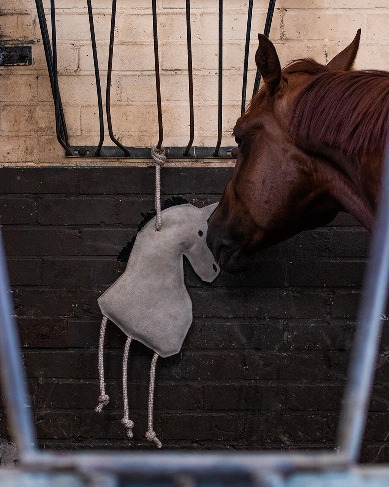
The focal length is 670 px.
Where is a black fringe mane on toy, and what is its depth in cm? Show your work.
Position in the image: (146, 220)
Endpoints: (116, 259), (175, 196)
Size in the image = √((175 - 116)² + (259 - 196)²) = 86 px
Actual size ≈ 21.7 cm
Distance from the camera = focal length · actual size / size in the image = 670 · 21.7 / 86 = 169.1 cm
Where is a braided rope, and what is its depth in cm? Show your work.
Position in the image: (125, 397)
Endpoints: (127, 336), (128, 436)
Size in the image = √((128 - 127)² + (436 - 336)²) = 100 px
Actual size ≈ 23.7 cm
Distance from the camera = focal length · actual size / size in the image = 670 · 23.7 / 100 = 158.8 cm
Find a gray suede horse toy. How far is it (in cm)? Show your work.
Position in the image: (156, 290)
Endpoints: (128, 436), (183, 201)
Size in the image = √((183 - 128)² + (436 - 201)²) = 241 px
Actual size ≈ 59.1 cm
Distance from the camera = focal length · actual size / size in the image = 670 · 59.1 / 241 = 164.3 cm
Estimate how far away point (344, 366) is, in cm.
168.7
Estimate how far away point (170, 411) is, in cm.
168.9
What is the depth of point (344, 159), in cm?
123.3
